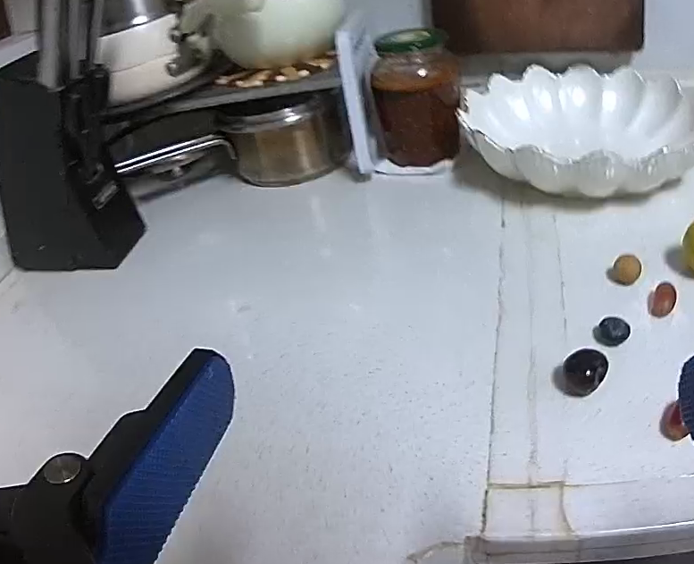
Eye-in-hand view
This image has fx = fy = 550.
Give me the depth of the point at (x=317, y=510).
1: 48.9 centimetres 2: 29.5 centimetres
2: 29.5 centimetres
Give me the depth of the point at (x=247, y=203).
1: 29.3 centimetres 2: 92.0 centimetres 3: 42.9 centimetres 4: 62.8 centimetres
4: 62.8 centimetres
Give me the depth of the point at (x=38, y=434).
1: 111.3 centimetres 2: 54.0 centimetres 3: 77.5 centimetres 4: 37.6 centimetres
4: 37.6 centimetres
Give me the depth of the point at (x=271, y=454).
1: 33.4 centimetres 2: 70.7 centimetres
1: 33.4 centimetres
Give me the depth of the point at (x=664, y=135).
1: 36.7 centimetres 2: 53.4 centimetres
2: 53.4 centimetres
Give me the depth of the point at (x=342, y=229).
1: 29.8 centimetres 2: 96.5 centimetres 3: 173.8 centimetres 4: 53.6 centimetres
4: 53.6 centimetres
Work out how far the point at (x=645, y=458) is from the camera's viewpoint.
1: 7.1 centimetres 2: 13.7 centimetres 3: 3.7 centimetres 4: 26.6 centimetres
4: 26.6 centimetres
